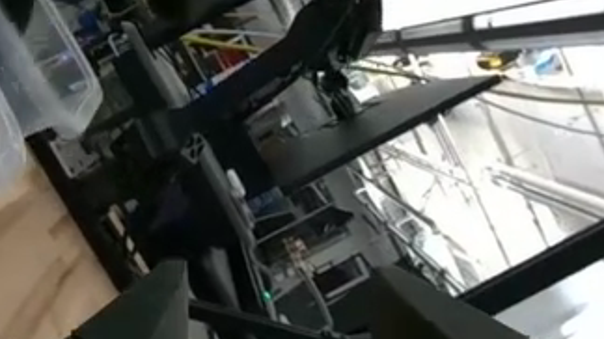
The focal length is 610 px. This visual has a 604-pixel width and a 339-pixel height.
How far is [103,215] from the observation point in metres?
0.709

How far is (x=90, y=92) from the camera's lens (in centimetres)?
45.4

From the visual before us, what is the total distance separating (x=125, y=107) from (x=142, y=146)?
12.1cm

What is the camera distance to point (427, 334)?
0.084 m

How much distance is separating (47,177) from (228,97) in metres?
0.228

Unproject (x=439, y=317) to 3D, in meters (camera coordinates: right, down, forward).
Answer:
(0.019, 0.021, 0.086)

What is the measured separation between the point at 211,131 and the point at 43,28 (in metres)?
0.276

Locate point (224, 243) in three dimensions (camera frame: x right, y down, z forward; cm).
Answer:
(-14.3, 13.4, 108.5)

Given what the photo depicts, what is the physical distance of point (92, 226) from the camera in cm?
68.3

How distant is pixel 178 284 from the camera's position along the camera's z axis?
0.305ft

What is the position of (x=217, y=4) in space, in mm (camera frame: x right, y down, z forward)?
(-149, -284, 1037)

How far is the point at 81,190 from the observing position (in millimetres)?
689

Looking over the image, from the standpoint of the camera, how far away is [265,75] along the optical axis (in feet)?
2.316

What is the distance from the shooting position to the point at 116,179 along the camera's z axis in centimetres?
71.9

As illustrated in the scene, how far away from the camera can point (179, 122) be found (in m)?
0.713
